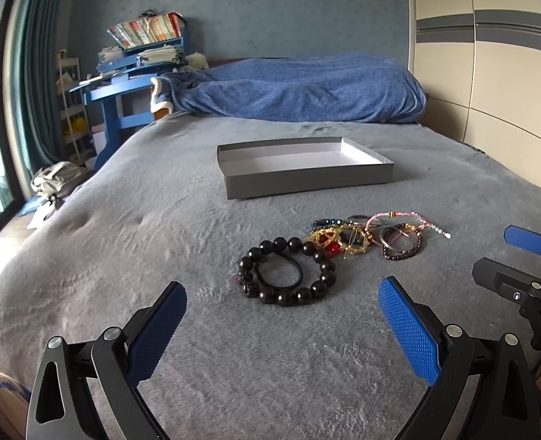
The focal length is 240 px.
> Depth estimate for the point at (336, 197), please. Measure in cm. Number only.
34
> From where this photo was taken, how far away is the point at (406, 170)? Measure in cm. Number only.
45
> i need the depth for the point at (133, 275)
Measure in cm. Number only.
21
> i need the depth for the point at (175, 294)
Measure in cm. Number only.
10
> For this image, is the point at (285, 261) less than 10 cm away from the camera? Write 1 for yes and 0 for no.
0
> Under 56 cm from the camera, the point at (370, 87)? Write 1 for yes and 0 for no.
0
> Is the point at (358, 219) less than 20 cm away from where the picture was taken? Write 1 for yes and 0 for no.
0
